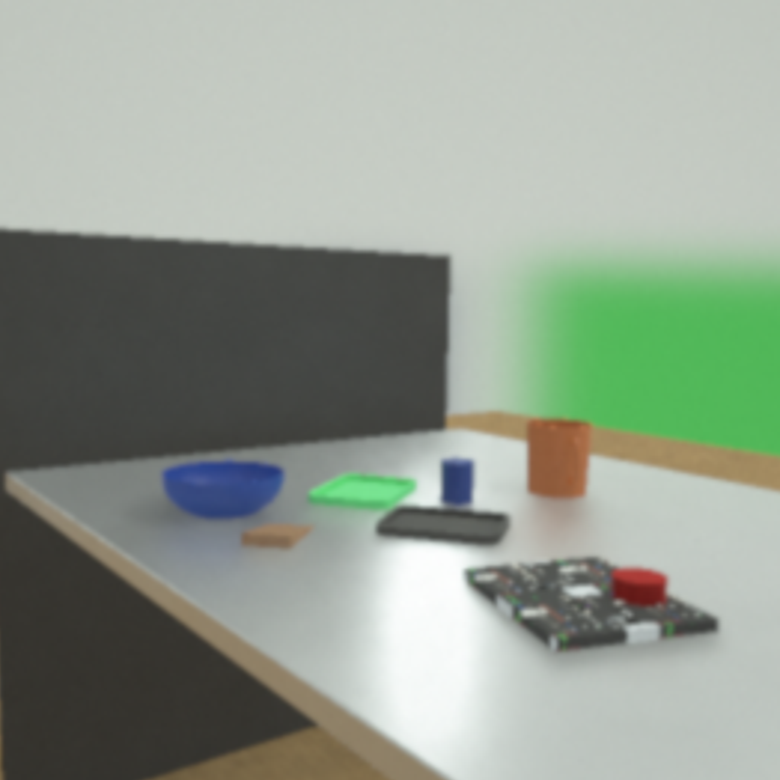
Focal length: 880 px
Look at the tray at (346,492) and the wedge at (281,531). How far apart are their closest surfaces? 11.1 centimeters
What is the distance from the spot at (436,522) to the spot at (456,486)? 11.9 centimeters
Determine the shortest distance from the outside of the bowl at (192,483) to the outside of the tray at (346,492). 5.1 centimeters
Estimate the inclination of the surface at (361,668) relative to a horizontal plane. 0 degrees
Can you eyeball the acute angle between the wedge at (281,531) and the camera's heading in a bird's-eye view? 11 degrees
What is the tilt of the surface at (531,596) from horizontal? 1 degree
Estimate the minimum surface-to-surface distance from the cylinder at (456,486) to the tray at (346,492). 5.3 centimeters
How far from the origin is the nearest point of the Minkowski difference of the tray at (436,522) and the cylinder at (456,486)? 7.1 centimeters
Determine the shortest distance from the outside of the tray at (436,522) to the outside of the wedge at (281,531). 8.1 centimeters
